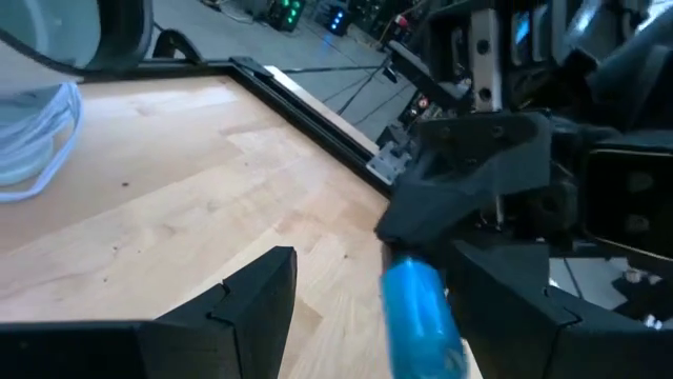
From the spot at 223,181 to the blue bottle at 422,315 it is 0.321 m.
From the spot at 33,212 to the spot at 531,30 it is 0.315 m.
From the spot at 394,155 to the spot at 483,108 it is 0.484 m.
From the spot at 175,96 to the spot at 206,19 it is 3.285 m.
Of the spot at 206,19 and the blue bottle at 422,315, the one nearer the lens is the blue bottle at 422,315.
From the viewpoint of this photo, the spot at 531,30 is 0.139 m away.
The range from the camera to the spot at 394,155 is 0.634 m.
